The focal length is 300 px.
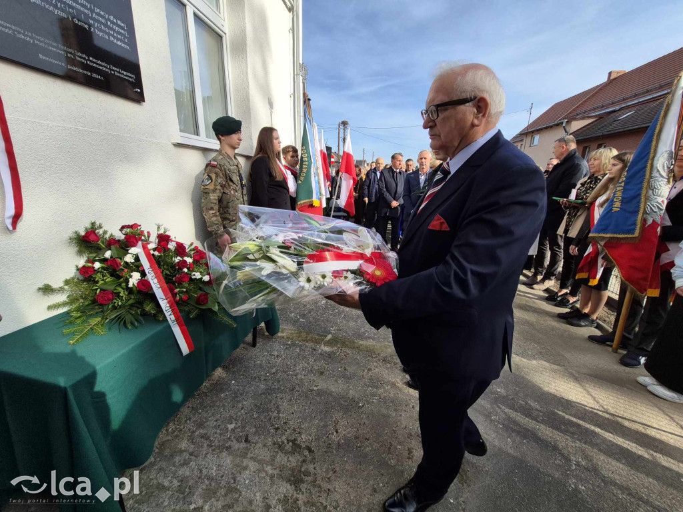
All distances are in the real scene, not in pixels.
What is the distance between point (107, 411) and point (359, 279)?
1.28 m

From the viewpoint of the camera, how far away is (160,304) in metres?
1.72

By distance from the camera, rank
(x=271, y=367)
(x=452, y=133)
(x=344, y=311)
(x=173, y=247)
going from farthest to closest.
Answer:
(x=344, y=311), (x=271, y=367), (x=173, y=247), (x=452, y=133)

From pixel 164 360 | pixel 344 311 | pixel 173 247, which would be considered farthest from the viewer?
pixel 344 311

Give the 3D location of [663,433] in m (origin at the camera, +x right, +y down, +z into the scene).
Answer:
(2.29, 1.27, 2.11)

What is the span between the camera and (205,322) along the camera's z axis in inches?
78.2

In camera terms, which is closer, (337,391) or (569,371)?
(337,391)

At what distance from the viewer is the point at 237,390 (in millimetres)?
2344

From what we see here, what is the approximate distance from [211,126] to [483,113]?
3.38m

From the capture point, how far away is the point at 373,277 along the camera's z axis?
132 centimetres

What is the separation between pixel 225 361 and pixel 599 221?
3.87m

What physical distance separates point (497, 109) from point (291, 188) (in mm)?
3468

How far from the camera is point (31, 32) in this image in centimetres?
151

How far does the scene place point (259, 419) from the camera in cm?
209

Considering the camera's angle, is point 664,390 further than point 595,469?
Yes

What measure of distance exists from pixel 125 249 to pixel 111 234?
0.17m

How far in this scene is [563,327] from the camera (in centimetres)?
365

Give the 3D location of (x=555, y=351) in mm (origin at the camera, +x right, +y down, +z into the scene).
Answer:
(2263, 1010, 3119)

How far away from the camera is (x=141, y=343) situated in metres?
1.51

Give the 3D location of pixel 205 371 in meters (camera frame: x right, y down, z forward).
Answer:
(-0.94, 0.79, 2.04)

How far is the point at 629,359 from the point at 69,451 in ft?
14.0

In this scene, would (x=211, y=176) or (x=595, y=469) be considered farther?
(x=211, y=176)

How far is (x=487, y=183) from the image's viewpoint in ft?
3.28
